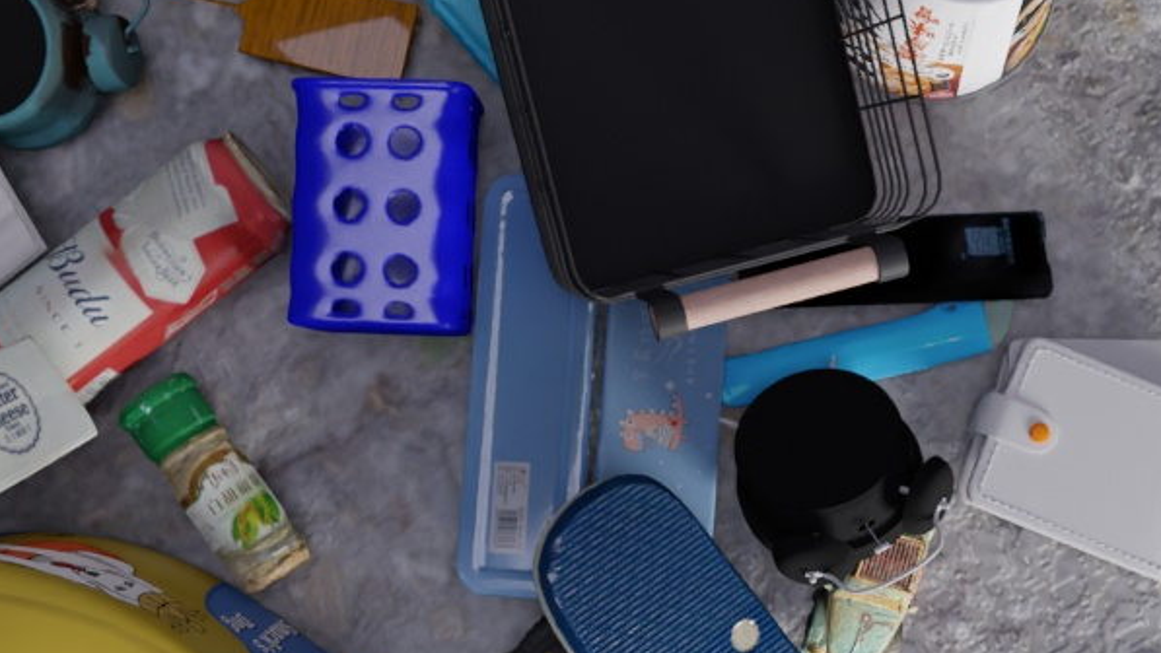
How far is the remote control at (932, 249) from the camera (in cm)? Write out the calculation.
Edge pixels: (801, 302), (1049, 295)
Real size parallel to the image plane ≈ 12.0 cm
Size in the image = sqrt((1049 - 801)^2 + (302 - 295)^2) = 248 px
Focal length ≈ 1780 px
Distance = focal length * real size / size in the image = 1780 * 12.0 / 248 = 86.1 cm
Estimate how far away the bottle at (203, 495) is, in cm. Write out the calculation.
Edge pixels: (146, 389), (283, 578)
Real size parallel to the image plane ≈ 11.4 cm
Size in the image = sqrt((283 - 146)^2 + (578 - 389)^2) = 233 px
Distance = focal length * real size / size in the image = 1780 * 11.4 / 233 = 87.1 cm
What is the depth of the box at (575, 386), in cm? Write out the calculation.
Edge pixels: (514, 175), (487, 595)
Real size parallel to the image plane ≈ 20.2 cm
Size in the image = sqrt((514 - 487)^2 + (595 - 175)^2) = 421 px
Distance = focal length * real size / size in the image = 1780 * 20.2 / 421 = 85.4 cm
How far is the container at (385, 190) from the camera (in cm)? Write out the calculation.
Edge pixels: (385, 80), (385, 334)
Real size parallel to the image plane ≈ 12.1 cm
Size in the image = 334 - 80 = 254 px
Distance = focal length * real size / size in the image = 1780 * 12.1 / 254 = 84.8 cm
